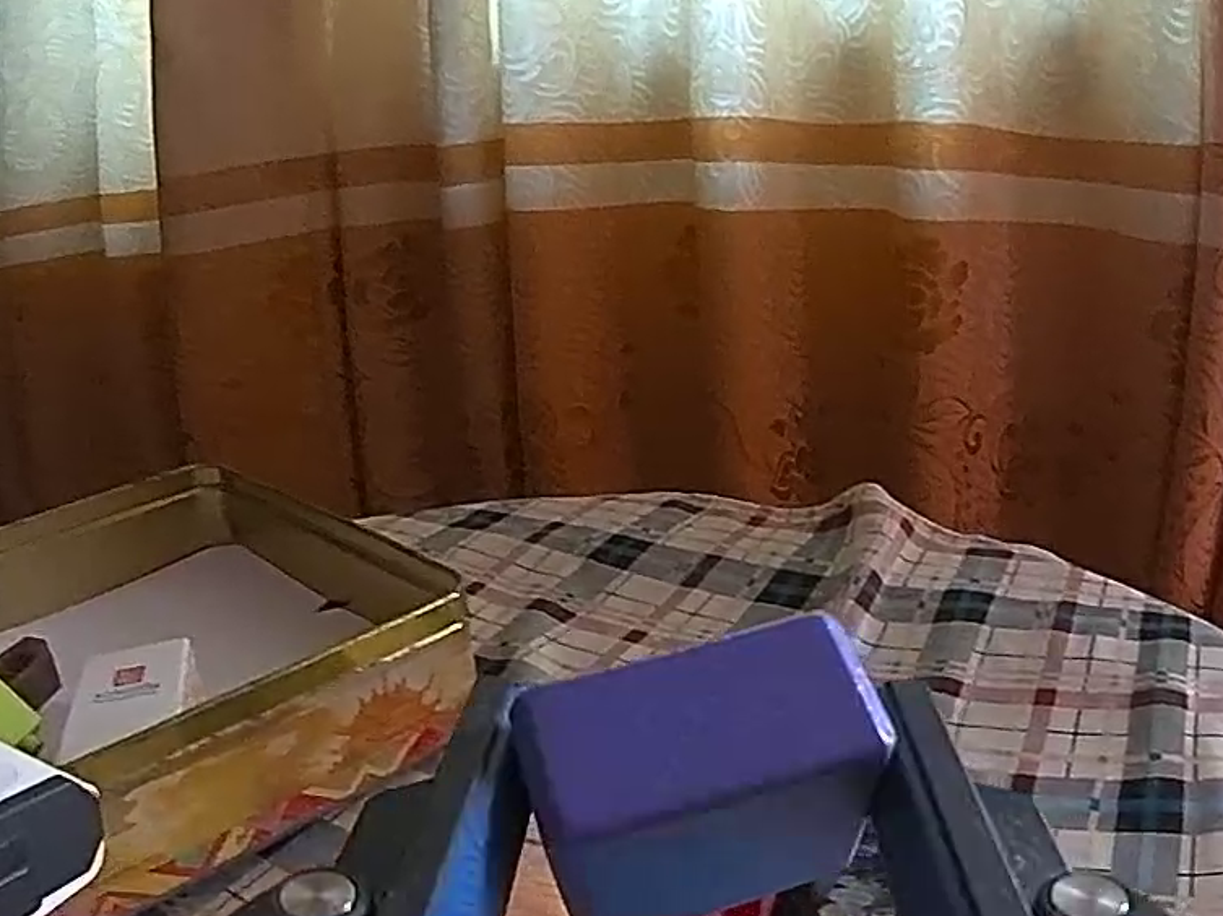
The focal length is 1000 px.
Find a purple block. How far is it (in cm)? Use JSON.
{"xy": [704, 777], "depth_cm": 9.6}
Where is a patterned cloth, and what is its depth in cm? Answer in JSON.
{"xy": [1183, 762], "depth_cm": 27.5}
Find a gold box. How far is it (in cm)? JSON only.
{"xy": [208, 785], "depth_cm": 23.9}
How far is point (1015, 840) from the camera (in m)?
0.081
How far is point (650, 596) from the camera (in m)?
0.417
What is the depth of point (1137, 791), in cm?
26.8
